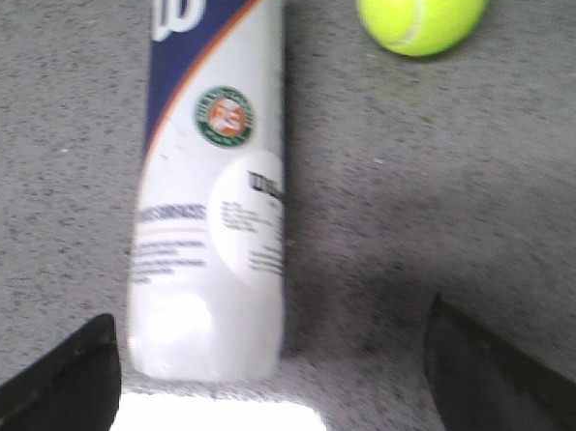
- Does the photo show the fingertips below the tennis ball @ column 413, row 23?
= yes
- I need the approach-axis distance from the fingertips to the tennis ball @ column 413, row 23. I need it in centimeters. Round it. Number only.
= 16
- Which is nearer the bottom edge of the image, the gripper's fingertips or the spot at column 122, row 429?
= the spot at column 122, row 429
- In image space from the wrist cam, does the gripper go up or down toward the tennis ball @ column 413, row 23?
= up
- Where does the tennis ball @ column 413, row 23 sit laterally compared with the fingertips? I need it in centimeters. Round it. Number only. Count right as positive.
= 7
